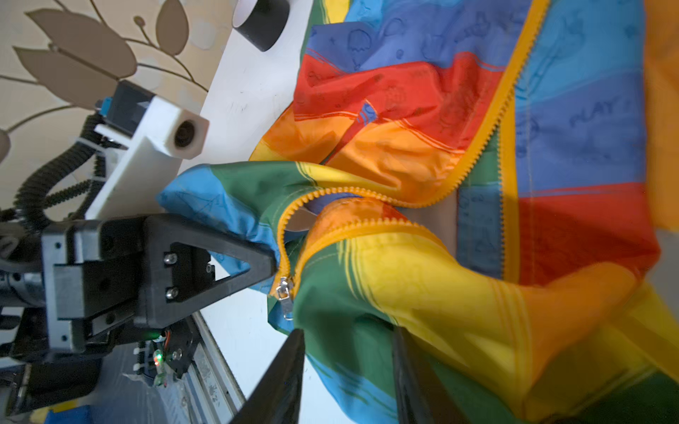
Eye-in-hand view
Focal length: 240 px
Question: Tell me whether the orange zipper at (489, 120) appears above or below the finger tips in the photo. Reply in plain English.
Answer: The orange zipper at (489, 120) appears above the finger tips in the photo.

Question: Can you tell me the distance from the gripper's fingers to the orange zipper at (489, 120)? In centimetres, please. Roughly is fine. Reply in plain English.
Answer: The orange zipper at (489, 120) sits 15 centimetres from the gripper's fingertips.

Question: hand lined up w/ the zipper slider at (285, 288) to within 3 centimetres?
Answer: No

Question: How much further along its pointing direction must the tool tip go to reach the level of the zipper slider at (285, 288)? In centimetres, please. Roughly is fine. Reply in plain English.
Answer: The approach depth from the fingertips to the zipper slider at (285, 288) is about 6 centimetres.

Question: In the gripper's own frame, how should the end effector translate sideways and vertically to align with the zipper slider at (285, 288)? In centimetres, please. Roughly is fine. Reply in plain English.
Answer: The alignment correction needed for the zipper slider at (285, 288) in the gripper frame is 4 centimetres left and 4 centimetres down.

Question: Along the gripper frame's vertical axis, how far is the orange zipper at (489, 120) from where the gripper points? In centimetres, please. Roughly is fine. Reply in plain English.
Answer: The up/down move of the end effector in its own frame that lines it up with the orange zipper at (489, 120) is 6 centimetres up.

